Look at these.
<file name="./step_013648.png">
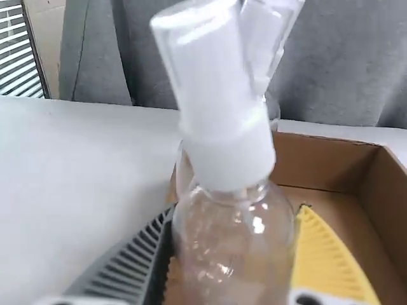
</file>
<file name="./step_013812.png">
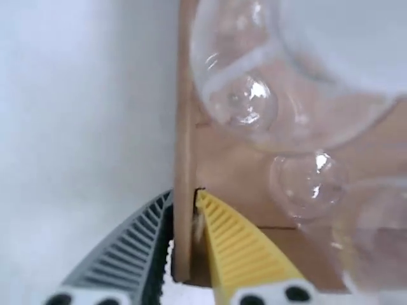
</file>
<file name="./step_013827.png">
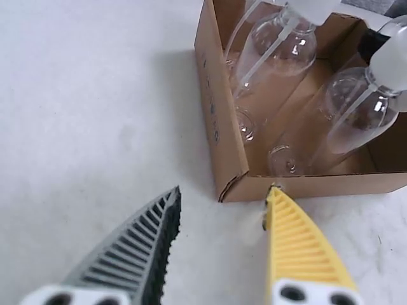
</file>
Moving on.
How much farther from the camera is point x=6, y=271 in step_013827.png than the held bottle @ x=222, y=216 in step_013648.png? 0.072 m
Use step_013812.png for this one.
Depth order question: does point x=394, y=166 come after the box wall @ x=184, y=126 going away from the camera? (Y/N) Y
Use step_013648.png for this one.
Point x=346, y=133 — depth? 0.344 m
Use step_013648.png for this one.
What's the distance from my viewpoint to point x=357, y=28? 0.273 m
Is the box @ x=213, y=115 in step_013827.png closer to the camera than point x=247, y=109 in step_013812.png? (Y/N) N
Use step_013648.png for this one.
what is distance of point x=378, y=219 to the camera 0.210 m
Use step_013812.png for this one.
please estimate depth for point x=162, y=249 0.101 m
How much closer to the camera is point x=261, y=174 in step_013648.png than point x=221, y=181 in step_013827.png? 0.117 m
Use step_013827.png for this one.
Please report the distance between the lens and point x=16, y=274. 0.163 m
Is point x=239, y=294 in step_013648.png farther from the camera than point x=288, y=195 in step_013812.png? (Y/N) N
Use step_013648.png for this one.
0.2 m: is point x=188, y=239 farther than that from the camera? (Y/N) N
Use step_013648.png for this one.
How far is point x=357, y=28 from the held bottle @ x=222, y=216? 0.268 m
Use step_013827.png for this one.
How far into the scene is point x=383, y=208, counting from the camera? 0.227 m
